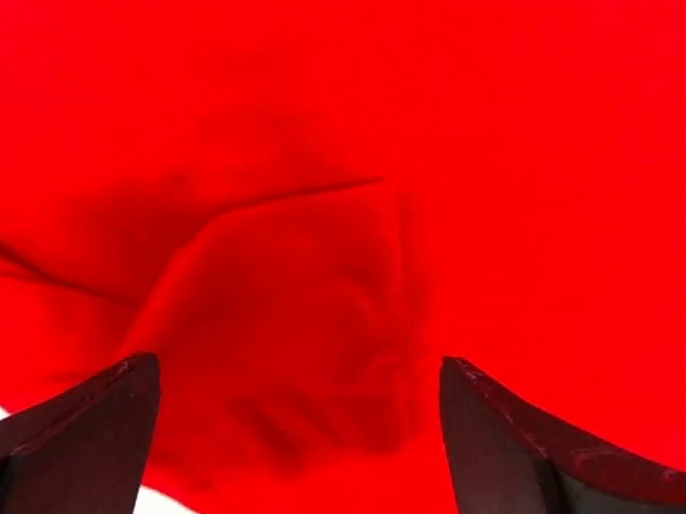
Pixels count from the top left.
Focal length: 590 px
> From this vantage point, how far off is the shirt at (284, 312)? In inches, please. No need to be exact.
I'd estimate 7 in.
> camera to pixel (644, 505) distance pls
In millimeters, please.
55 mm or so.
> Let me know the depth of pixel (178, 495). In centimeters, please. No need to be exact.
Estimated at 20 cm.
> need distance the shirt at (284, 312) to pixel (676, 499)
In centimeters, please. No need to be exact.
That's roughly 13 cm.
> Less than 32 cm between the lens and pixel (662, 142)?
Yes
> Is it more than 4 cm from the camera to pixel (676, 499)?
Yes
